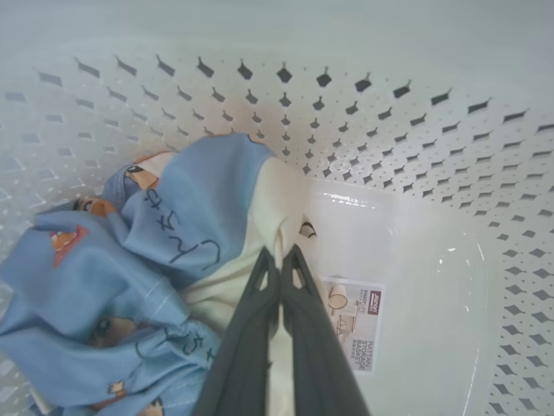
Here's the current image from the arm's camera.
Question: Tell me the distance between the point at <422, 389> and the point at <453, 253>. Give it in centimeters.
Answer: Looks like 9.2 cm.

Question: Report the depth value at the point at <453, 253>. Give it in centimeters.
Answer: Approximately 16.5 cm.

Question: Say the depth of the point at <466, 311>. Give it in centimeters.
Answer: Depth: 16.3 cm.

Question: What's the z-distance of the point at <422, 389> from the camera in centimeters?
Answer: That's 17.7 cm.

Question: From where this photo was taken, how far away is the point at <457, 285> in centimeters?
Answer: Looks like 16.6 cm.

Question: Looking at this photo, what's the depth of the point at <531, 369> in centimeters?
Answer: Roughly 12.5 cm from the viewpoint.

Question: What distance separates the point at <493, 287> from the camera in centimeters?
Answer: About 14.6 cm.

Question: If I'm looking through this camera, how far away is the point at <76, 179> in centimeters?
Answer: Somewhere near 15.0 cm.

